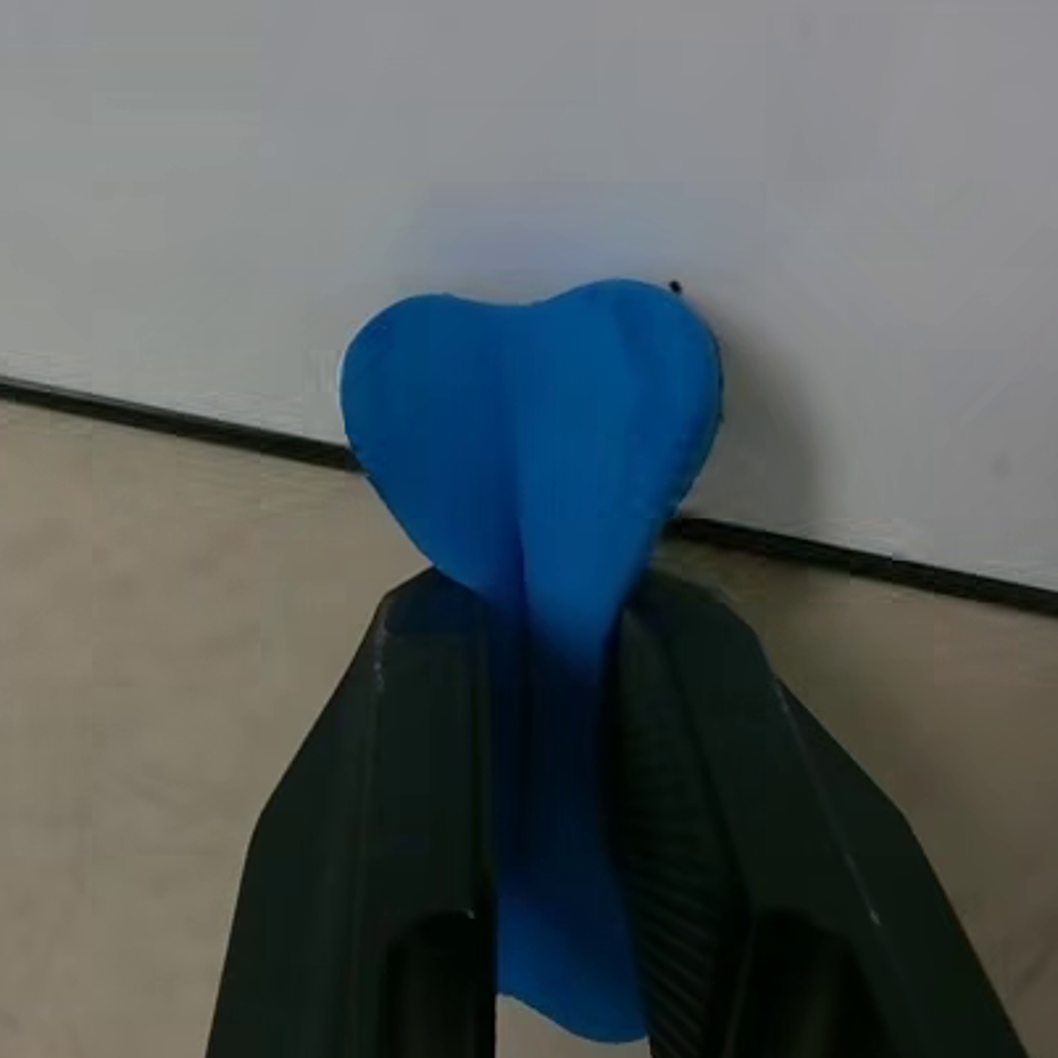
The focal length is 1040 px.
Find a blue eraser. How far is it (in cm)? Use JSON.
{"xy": [532, 461], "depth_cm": 9.2}
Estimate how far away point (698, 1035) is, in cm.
6.5
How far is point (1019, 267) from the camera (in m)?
0.086
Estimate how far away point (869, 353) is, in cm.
9.3
